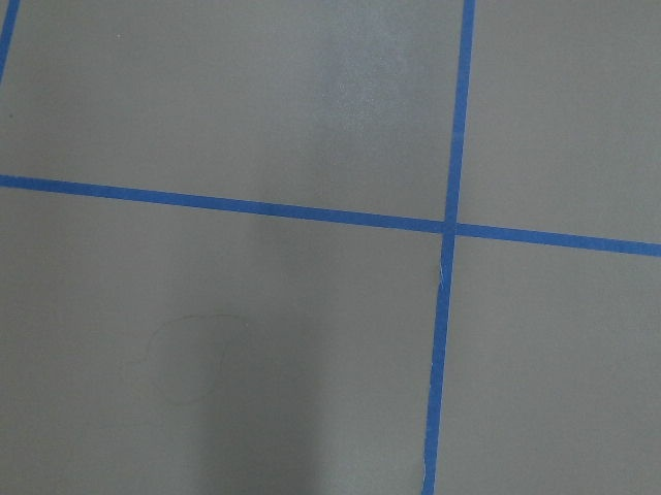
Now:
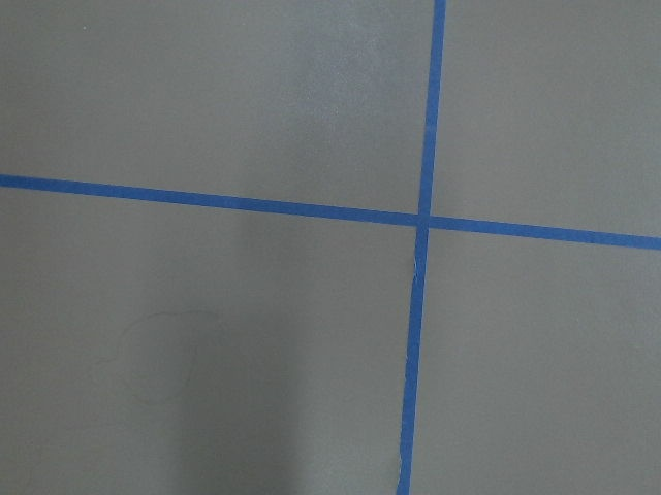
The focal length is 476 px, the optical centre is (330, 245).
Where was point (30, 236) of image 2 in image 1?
[64, 239]
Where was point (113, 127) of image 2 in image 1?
[145, 133]
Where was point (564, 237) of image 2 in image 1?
[592, 246]
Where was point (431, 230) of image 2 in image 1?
[457, 237]
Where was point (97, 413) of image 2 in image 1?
[127, 412]
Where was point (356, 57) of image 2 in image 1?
[384, 64]
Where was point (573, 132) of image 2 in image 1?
[603, 140]
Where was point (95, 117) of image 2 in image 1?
[128, 123]
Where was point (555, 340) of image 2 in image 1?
[582, 350]
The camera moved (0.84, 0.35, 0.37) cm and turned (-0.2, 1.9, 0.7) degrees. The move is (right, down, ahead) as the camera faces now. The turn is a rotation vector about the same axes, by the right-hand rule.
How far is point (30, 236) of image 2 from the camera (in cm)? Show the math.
Same point in image 1: (64, 239)
Lens distortion: small
With the camera's turn undone = (64, 239) rotated by (0.2, -1.9, -0.7) degrees = (43, 241)
Parallax in x = 43 - 30 = 13 px
Pixels from centre = 43 - 330 = -287 px
Depth = (focal length * move right - pixels from centre * move ahead) / parallax = (476 * 0.84 - (-287) * 0.37) / 13 = (399.84 - (-106.19)) / 13 = 506.03 / 13 = 38.9 cm
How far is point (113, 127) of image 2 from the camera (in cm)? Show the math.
Same point in image 1: (145, 133)
Lens distortion: small
With the camera's turn undone = (145, 133) rotated by (0.2, -1.9, -0.7) degrees = (125, 132)
Parallax in x = 125 - 113 = 12 px
Pixels from centre = 125 - 330 = -205 px
Depth = (focal length * move right - pixels from centre * move ahead) / parallax = (476 * 0.84 - (-205) * 0.37) / 12 = (399.84 - (-75.85)) / 12 = 475.69 / 12 = 39.6 cm
